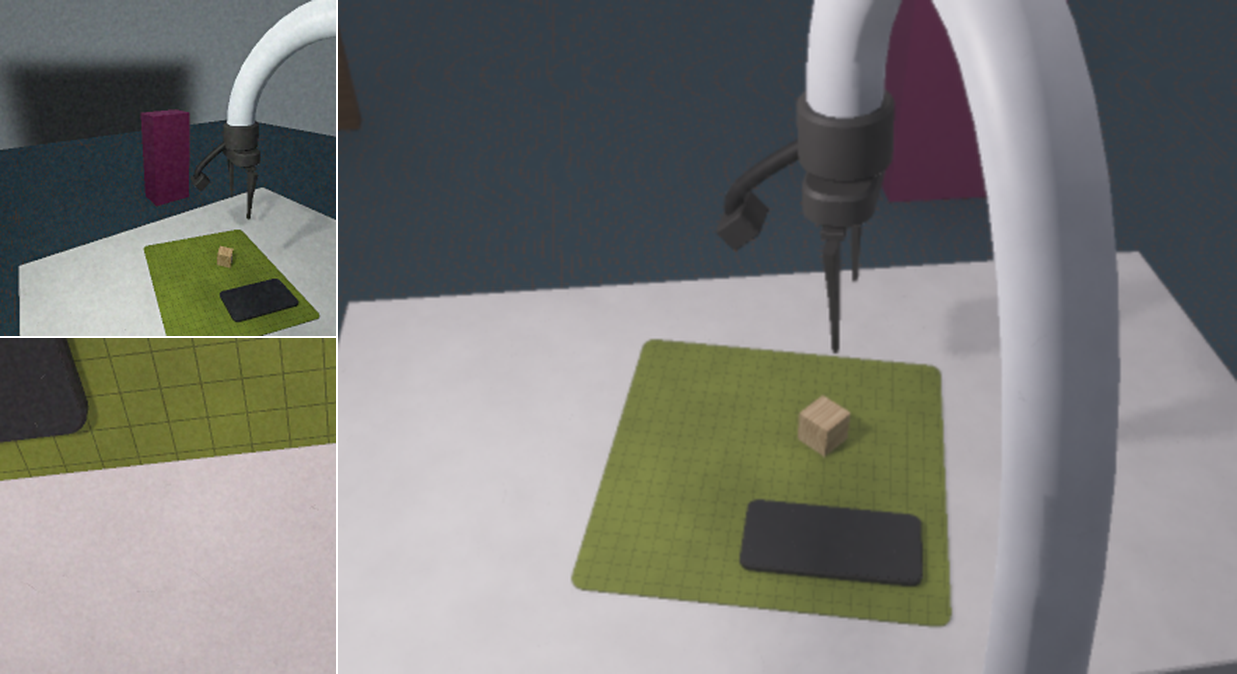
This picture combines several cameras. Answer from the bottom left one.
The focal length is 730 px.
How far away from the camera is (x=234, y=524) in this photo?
32.6 centimetres

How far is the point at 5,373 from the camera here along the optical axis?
269 mm

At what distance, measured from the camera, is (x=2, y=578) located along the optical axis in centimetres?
35.9

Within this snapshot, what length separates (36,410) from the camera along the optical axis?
0.28 metres
